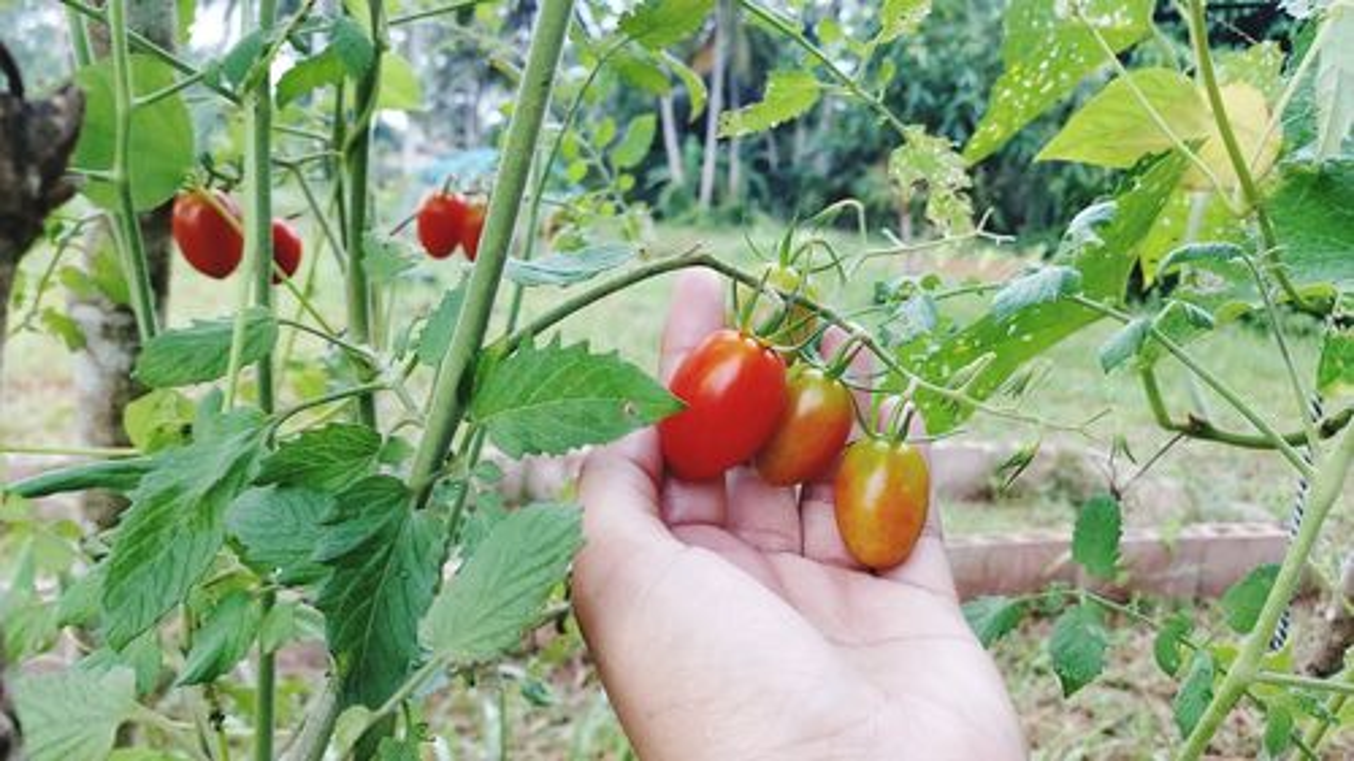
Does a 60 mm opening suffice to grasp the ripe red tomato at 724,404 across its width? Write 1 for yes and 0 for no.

1

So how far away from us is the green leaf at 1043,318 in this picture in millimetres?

479

